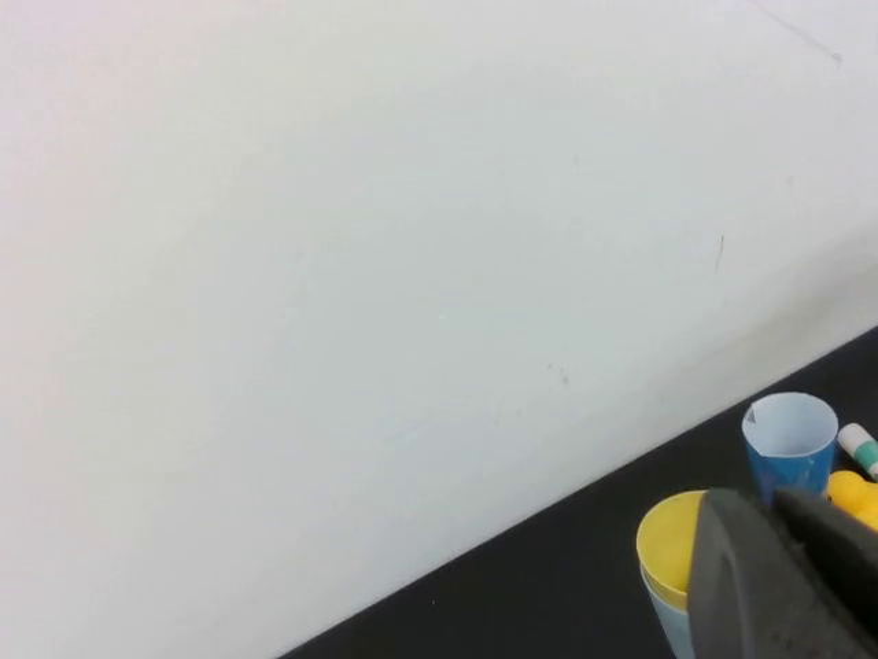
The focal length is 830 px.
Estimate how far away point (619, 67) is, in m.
0.546
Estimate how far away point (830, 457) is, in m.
0.513
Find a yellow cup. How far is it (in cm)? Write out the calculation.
Position in the image: (666, 532)
Edge pixels: (658, 594), (673, 496)
Apparent span = √((673 - 658)² + (594 - 496)²) = 99 px
True span ≈ 6.0 cm
Depth = focal length · true span / apparent span = 830 · 6.0 / 99 = 50.3 cm
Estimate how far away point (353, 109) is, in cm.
48.3
